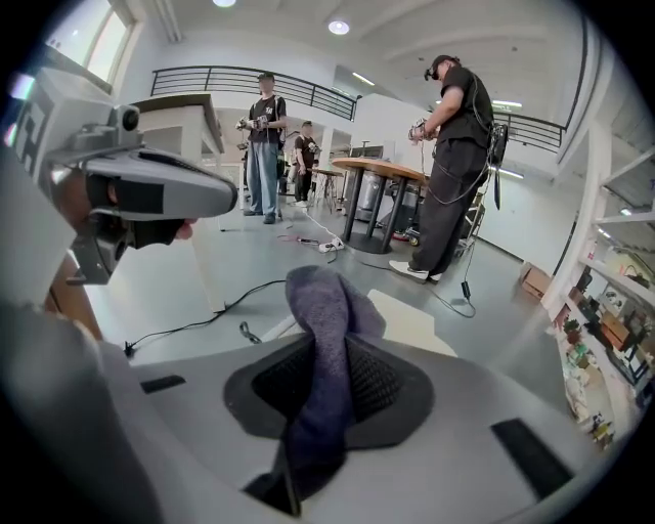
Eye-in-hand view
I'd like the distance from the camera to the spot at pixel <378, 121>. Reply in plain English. In this image, the depth of the spot at pixel <378, 121> is roughly 329.4 centimeters.
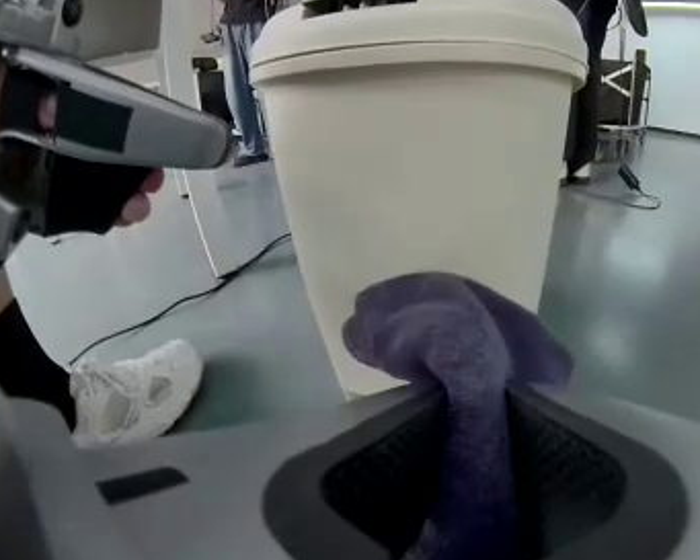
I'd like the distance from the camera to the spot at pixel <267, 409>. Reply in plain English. In this image, the depth of the spot at pixel <267, 409> is roughly 43.6 centimeters.
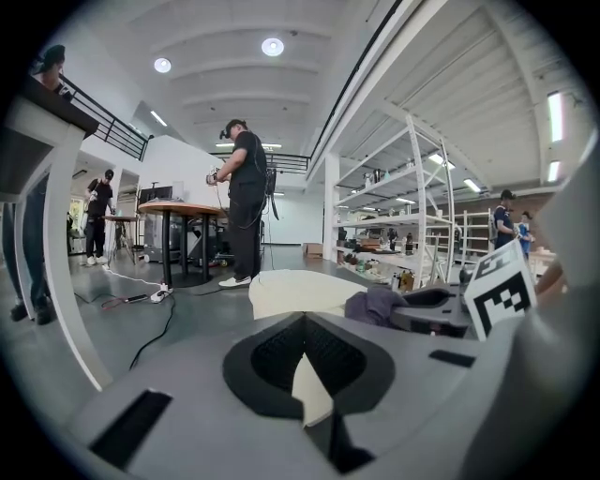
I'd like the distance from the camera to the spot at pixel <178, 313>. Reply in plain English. In this image, the depth of the spot at pixel <178, 313> is roughly 67.7 centimeters.
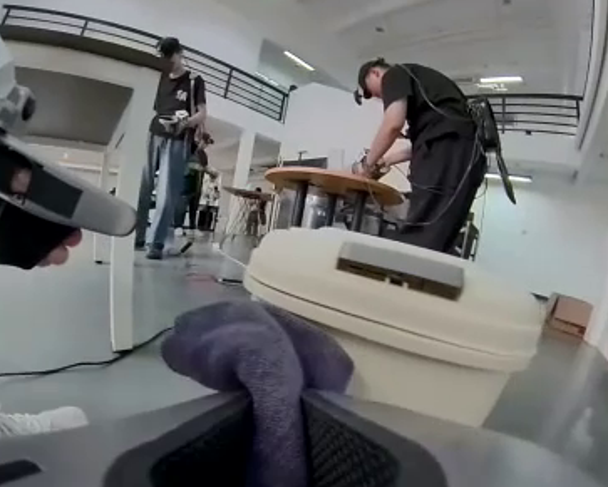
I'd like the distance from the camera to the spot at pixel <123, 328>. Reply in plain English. In this image, the depth of the spot at pixel <123, 328> is roughly 53.3 centimeters.
